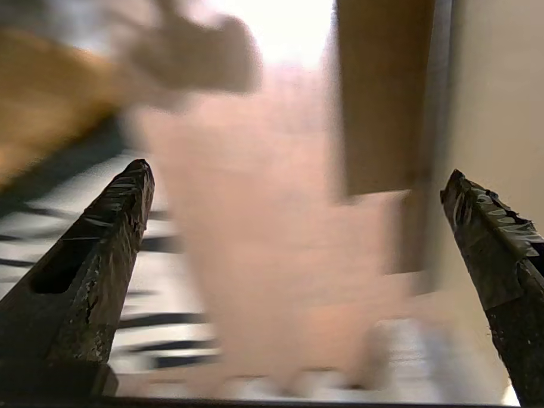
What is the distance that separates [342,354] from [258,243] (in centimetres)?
37.1

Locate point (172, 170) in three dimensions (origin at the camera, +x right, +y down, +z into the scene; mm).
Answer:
(-161, -54, 620)

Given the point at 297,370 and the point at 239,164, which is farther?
the point at 297,370

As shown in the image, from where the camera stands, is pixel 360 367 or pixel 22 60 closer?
pixel 22 60

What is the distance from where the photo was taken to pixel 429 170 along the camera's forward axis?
2.151 ft

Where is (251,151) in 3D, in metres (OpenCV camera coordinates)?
(-0.032, -0.084, 0.617)

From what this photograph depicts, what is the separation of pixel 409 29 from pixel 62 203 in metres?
0.600

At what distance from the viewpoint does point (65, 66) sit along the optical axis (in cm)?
53.8

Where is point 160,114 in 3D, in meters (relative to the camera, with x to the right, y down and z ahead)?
(-0.167, -0.134, 0.576)

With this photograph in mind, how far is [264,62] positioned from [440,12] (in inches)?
9.85

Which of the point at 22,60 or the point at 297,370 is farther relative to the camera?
the point at 297,370

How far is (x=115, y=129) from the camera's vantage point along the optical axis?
0.583 metres

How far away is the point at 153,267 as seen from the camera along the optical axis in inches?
27.83

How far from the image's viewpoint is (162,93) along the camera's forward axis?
1.844 feet

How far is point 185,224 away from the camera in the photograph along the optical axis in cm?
67.1

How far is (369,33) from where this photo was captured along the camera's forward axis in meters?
0.542

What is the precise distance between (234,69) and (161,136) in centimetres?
15.0

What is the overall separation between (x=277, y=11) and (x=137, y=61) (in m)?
0.207

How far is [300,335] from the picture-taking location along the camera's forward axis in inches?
32.92

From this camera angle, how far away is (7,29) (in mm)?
515

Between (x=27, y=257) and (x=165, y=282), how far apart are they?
0.247 metres
